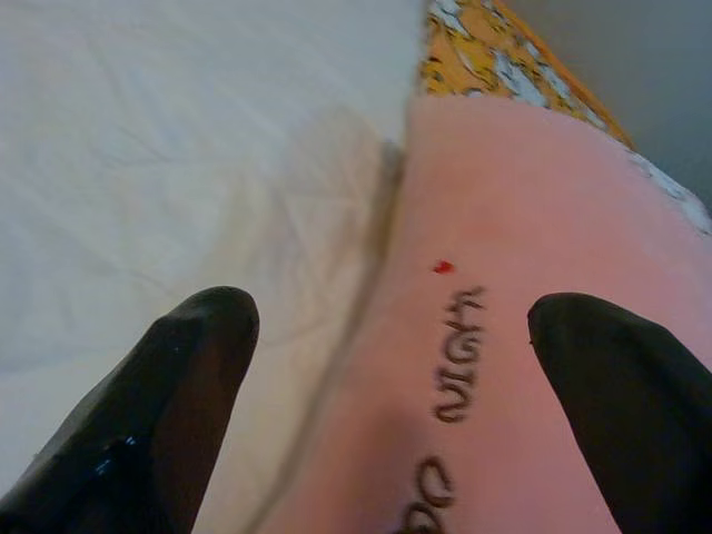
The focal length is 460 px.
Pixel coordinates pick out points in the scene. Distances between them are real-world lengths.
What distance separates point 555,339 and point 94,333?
187 millimetres

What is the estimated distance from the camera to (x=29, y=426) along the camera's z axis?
170 mm

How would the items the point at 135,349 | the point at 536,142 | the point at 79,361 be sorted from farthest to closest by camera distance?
1. the point at 536,142
2. the point at 79,361
3. the point at 135,349

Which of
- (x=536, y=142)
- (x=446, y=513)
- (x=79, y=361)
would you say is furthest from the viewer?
(x=536, y=142)

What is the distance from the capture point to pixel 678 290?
0.729 feet

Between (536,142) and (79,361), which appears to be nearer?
(79,361)

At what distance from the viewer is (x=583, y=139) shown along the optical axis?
0.30 meters

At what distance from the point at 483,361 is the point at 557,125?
20.5 centimetres

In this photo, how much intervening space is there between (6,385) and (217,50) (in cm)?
27.7

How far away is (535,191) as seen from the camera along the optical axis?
243 mm

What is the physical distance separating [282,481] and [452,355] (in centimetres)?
10.3

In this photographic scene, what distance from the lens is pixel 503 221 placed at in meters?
0.23

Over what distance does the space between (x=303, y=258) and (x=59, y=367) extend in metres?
0.14

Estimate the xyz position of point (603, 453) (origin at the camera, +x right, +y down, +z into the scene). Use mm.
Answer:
(43, 33, 79)

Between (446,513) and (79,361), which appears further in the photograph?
(79,361)

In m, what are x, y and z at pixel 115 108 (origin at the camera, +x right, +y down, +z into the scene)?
(-0.143, -0.092, 0.259)

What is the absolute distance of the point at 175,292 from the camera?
0.23 metres

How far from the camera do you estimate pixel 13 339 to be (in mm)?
178

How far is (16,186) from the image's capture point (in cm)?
20.5

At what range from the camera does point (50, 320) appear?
0.617 ft

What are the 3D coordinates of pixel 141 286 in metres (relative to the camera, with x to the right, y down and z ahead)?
(-0.106, 0.009, 0.218)

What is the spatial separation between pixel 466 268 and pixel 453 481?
0.310 ft
